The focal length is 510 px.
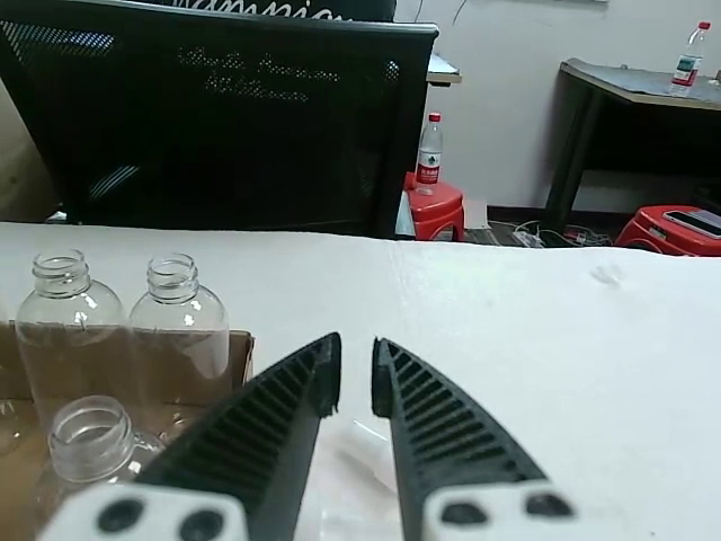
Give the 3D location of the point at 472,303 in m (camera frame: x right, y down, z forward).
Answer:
(0.086, 0.027, 0.420)

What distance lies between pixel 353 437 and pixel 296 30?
39.5cm

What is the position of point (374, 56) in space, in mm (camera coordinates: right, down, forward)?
(7, -229, 545)

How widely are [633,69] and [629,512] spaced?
228.7 cm

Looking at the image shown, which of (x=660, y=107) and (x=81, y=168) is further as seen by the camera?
(x=660, y=107)

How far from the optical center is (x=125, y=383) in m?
0.236

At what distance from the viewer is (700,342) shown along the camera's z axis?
40.7 cm

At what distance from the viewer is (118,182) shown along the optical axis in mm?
637

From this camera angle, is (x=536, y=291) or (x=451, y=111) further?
(x=451, y=111)

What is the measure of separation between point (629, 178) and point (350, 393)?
7.410ft

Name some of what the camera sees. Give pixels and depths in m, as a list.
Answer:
- dark desk (642, 85): 1.814 m

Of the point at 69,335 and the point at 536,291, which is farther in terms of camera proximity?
the point at 536,291

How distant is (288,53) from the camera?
1.723 ft

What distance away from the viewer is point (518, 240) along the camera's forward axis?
217.7 cm

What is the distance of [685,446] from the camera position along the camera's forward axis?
0.311 meters

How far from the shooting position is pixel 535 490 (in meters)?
0.078

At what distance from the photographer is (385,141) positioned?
2.145ft

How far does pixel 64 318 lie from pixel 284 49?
1.343ft
